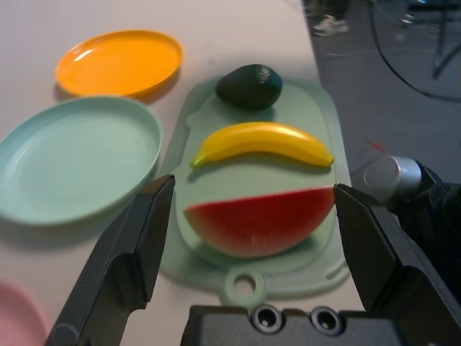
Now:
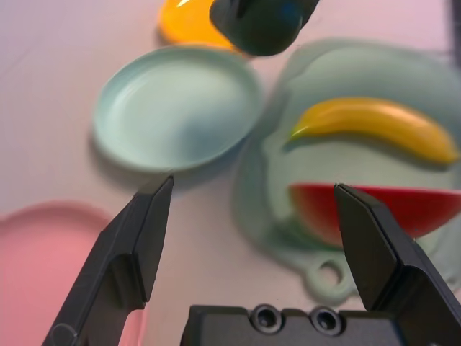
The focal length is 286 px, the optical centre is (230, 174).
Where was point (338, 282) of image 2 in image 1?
[253, 292]
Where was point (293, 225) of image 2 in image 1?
[204, 248]
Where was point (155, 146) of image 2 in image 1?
[60, 200]
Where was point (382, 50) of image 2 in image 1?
hidden
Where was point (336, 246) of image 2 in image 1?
[244, 258]
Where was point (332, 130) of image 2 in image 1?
[230, 154]
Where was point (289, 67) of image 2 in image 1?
[186, 105]
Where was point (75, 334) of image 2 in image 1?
on the gripper
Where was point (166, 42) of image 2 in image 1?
[65, 97]
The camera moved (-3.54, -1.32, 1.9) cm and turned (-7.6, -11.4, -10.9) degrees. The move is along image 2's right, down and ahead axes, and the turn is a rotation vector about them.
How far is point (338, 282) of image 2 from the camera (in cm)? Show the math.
Same point in image 1: (253, 292)
Lens distortion: small
Without the rotation = (253, 292) rotated by (7.6, 11.4, 10.9) degrees = (290, 260)
Shift in x = 290 - 338 = -48 px
Pixels from centre = 290 - 230 = 60 px
Depth = (focal length · move right - pixels from centre · move ahead) / shift = (286 · (-3.54) - 60 · 1.9) / (-48) = (-1012.44 - 114) / (-48) = -1126.44 / (-48) = 23.5 cm
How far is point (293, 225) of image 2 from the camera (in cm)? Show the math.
Same point in image 1: (204, 248)
Lens distortion: small
Without the rotation = (204, 248) rotated by (7.6, 11.4, 10.9) degrees = (251, 208)
Shift in x = 251 - 293 = -42 px
Pixels from centre = 251 - 230 = 21 px
Depth = (focal length · move right - pixels from centre · move ahead) / shift = (286 · (-3.54) - 21 · 1.9) / (-42) = (-1012.44 - 39.9) / (-42) = -1052.34 / (-42) = 25.1 cm
